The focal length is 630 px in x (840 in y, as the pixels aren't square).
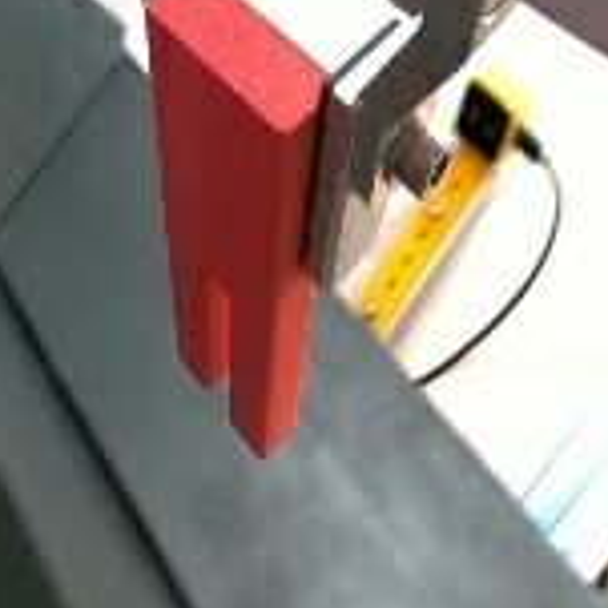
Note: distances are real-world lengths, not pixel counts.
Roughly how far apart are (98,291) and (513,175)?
1.129ft

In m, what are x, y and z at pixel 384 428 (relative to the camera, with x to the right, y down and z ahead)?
(0.053, 0.063, 0.432)

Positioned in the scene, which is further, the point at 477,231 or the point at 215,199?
the point at 477,231

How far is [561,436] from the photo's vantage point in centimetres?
50.7

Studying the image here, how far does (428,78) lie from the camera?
103 millimetres

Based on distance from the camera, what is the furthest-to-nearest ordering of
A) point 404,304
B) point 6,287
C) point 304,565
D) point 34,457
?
point 404,304
point 6,287
point 304,565
point 34,457

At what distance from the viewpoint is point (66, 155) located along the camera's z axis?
51.1cm

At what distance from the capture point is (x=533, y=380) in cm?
52.0

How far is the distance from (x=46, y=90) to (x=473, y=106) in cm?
34.4

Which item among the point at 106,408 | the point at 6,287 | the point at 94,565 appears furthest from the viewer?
the point at 6,287

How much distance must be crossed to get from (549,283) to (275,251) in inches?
17.63

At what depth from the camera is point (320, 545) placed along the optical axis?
381 millimetres

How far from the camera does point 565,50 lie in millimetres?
551

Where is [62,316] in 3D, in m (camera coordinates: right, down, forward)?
(-0.170, 0.006, 0.428)

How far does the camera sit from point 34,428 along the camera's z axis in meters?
0.362

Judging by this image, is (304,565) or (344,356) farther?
(344,356)

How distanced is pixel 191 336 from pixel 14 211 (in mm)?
363

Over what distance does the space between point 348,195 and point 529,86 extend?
0.488m

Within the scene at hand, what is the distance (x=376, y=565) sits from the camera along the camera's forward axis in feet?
1.253

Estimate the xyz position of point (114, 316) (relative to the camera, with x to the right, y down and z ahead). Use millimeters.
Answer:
(-134, 6, 436)

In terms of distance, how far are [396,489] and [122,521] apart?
0.172 m

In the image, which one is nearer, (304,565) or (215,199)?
(215,199)

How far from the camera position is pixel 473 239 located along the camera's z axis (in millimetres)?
550
